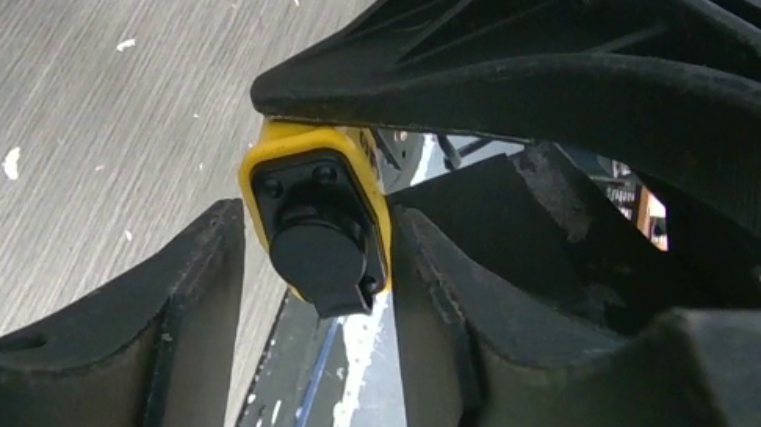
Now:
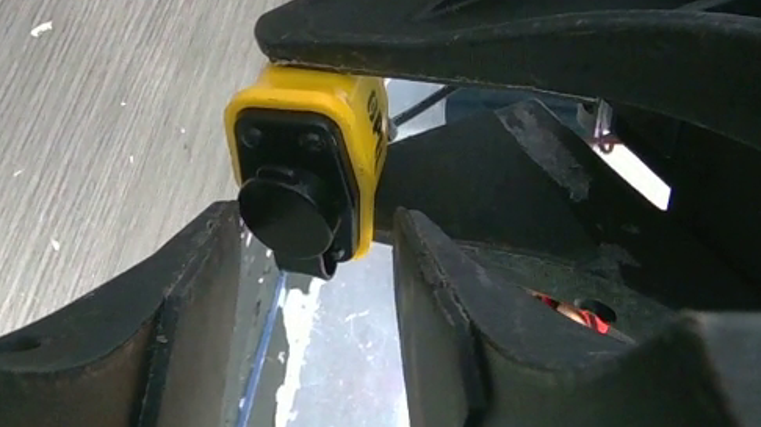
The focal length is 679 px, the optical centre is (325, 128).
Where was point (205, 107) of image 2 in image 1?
hidden
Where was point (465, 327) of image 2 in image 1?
on the gripper
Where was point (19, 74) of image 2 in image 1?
[105, 82]
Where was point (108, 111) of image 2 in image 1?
[182, 121]
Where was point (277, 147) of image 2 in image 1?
moved
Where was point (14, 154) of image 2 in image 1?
[97, 150]
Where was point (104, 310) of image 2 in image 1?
on the gripper
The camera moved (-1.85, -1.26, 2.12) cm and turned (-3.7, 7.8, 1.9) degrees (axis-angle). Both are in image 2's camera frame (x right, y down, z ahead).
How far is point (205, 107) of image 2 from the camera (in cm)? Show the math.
In image 1: hidden, so can't triangulate
Estimated depth ≈ 32.9 cm
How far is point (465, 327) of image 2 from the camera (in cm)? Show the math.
In image 1: it moves with the camera, so can't triangulate
Estimated depth ≈ 7.7 cm
